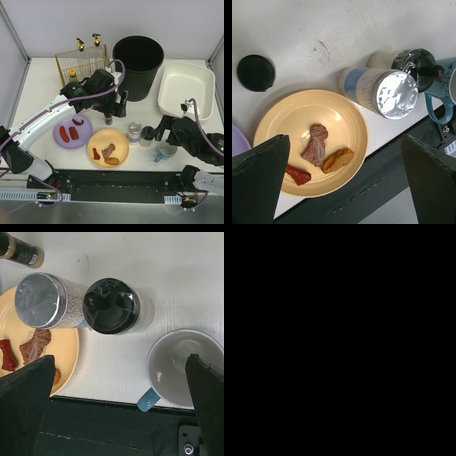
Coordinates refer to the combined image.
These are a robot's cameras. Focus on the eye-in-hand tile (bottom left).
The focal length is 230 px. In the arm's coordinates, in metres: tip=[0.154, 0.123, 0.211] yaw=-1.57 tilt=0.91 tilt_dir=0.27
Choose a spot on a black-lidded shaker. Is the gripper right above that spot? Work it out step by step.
Black-lidded shaker: at (112, 306)
Going straight down, the gripper lands at: (150, 347)
Error right in the picture ≈ -0.039 m
Error up in the picture ≈ 0.044 m
Picture right, in the arm's axes = (cos(yaw), sin(yaw)) = (cos(-1.57), sin(-1.57)) = (0.001, -1.000)
Picture up, in the arm's axes = (-sin(yaw), cos(yaw)) = (1.000, 0.001)
Move = error right × picture right + error up × picture up = -0.039 × (0.001, -1.000) + 0.044 × (1.000, 0.001) = (0.044, 0.039) m
Goal = tip + move = (0.154, 0.123) + (0.044, 0.039) = (0.198, 0.162) m
Length of the move = √(0.044² + 0.039²) = 0.059 m
Lined up (within 0.02 m)? 0.059 ≥ 0.02, so no
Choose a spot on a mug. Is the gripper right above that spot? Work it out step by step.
Mug: at (169, 367)
Going straight down, the gripper lands at: (150, 347)
Error right in the picture ≈ 0.016 m
Error up in the picture ≈ -0.025 m
Picture right, in the arm's axes = (cos(yaw), sin(yaw)) = (cos(-1.57), sin(-1.57)) = (0.001, -1.000)
Picture up, in the arm's axes = (-sin(yaw), cos(yaw)) = (1.000, 0.001)
Move = error right × picture right + error up × picture up = 0.016 × (0.001, -1.000) + (-0.025) × (1.000, 0.001) = (-0.025, -0.016) m
Goal = tip + move = (0.154, 0.123) + (-0.025, -0.016) = (0.129, 0.107) m
Length of the move = √((-0.025)² + (-0.016)²) = 0.030 m
Lined up (within 0.02 m)? 0.030 ≥ 0.02, so no
